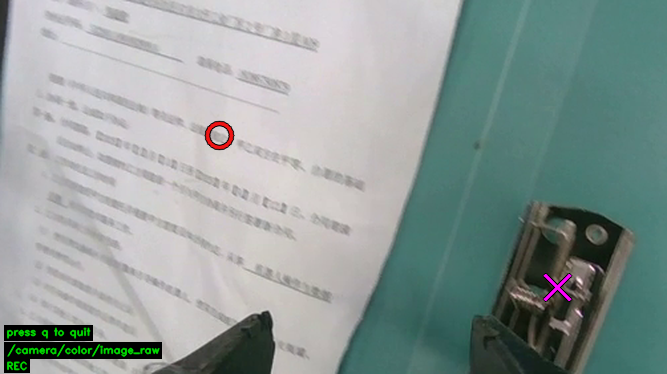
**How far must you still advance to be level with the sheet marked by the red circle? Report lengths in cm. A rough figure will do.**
11

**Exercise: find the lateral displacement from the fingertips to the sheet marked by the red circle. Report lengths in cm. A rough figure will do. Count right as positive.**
-6

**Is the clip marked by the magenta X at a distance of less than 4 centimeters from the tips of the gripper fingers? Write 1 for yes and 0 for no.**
0

